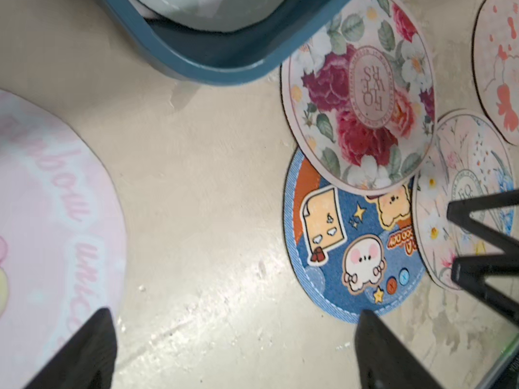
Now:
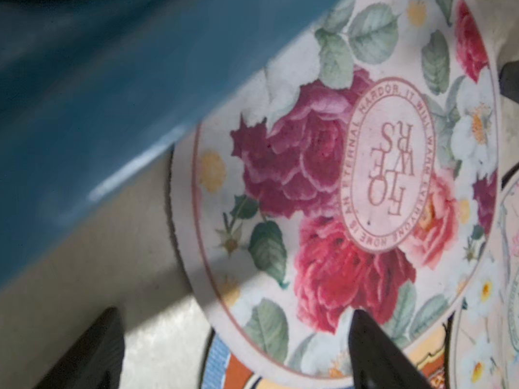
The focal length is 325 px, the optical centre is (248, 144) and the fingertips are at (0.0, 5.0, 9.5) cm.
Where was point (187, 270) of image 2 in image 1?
[294, 132]
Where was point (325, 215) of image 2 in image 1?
[345, 110]
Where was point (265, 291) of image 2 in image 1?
[326, 144]
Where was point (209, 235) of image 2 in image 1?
[300, 119]
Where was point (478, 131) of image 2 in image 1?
[417, 67]
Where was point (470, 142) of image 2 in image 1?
[413, 73]
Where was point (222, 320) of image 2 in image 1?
[311, 155]
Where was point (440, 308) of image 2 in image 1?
[417, 160]
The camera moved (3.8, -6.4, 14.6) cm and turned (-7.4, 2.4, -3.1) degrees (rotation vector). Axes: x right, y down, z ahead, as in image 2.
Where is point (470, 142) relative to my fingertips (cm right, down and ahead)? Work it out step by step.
In image 1: (413, 73)
Lens distortion: small, but non-square pixels can throw off triangulation
Depth by eye ≈ 16.5 cm
Right of the camera = (x − centre x) × depth ÷ focal length = (470 − 248) × 16.5 ÷ 325 = 11.3 cm
Down from the camera = (y − centre y) × depth ÷ focal length = (142 − 144) × 16.5 ÷ 325 = -0.1 cm
From the fingertips = (right, down, depth) − fingertips = (11.3, -0.1, 16.5) − (0.0, 5.0, 9.5) = (11.3, -5.1, 7.0) cm
Would the fingertips close on that exact spot? no
